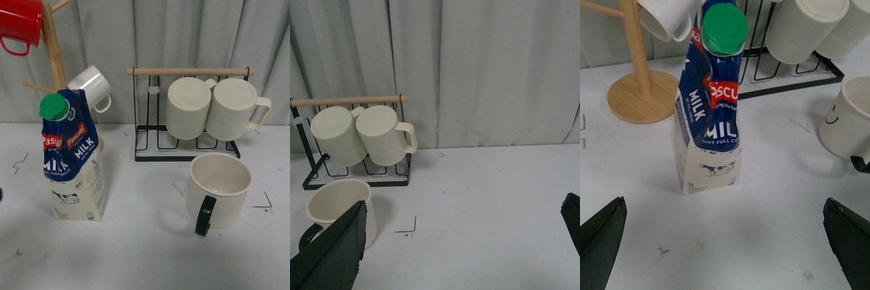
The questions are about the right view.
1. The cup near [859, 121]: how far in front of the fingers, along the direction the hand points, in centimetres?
approximately 18.5cm
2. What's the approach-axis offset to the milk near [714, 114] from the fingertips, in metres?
approximately 0.098m
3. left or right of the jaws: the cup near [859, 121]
right
